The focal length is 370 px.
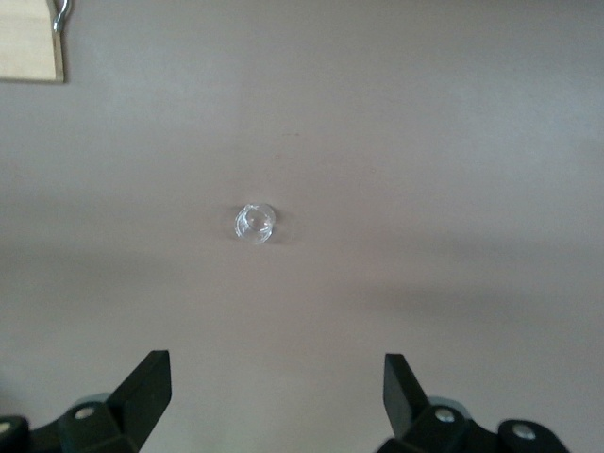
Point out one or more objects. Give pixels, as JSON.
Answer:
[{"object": "glass", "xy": [256, 222]}]

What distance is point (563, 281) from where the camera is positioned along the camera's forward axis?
20.85 inches

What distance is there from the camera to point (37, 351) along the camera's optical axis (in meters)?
0.582

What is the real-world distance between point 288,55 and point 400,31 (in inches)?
5.76

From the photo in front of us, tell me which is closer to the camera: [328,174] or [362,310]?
[328,174]

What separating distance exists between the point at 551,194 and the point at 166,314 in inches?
23.10

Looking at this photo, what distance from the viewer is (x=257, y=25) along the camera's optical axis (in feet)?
1.528

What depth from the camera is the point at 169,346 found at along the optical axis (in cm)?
57.3

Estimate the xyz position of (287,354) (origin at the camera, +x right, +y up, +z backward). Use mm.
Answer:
(-27, -197, -569)

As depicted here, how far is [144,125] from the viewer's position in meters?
0.498

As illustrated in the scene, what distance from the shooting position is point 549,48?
1.516ft

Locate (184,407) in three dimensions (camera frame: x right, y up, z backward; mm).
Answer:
(-198, -295, -597)

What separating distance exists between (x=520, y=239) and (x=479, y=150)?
5.61 inches

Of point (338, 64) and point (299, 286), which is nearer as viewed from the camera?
point (338, 64)

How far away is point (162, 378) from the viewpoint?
145 mm

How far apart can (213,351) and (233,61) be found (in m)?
0.426

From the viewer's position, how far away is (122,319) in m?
0.565

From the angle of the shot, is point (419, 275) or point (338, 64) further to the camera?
point (419, 275)
